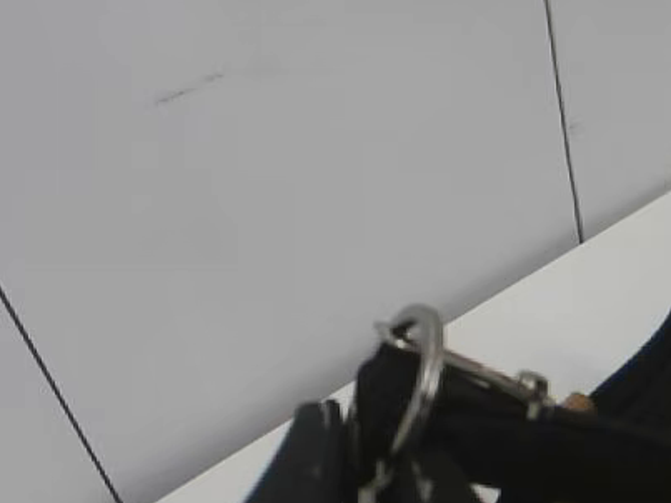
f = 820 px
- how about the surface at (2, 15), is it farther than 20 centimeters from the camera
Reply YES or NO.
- YES.
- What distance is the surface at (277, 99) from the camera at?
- 46.6 centimeters.
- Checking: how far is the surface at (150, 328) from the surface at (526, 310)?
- 24.8 centimeters.
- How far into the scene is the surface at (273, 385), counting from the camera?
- 53.3 centimeters.
